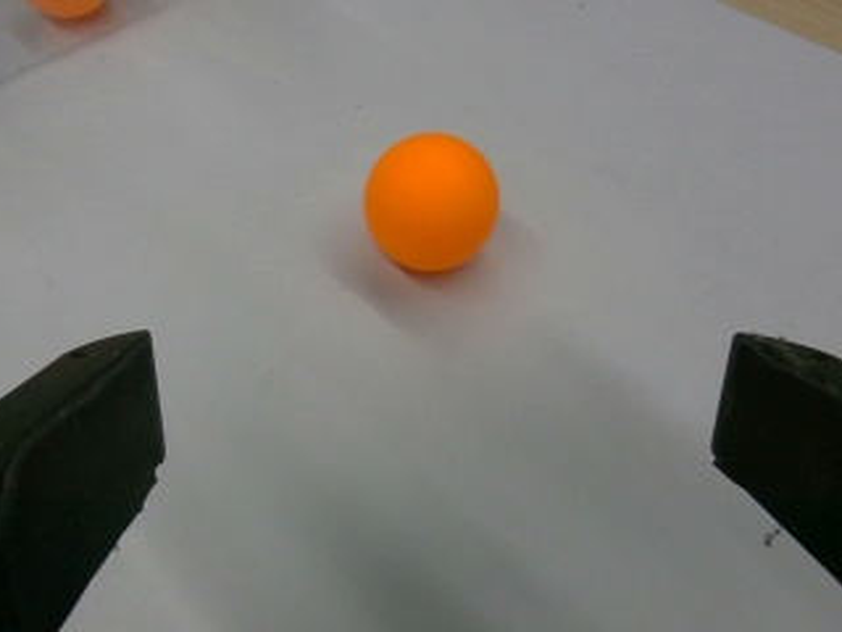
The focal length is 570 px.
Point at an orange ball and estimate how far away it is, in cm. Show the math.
Position in the image: (432, 180)
Opposite edges: (432, 132), (432, 269)
Apparent size = 269 - 132 = 137 px
Real size ≈ 3.8 cm
Depth = focal length · real size / apparent size = 570 · 3.8 / 137 = 15.8 cm
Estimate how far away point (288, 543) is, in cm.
14.0
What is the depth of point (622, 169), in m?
0.208
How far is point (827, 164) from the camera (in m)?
0.212
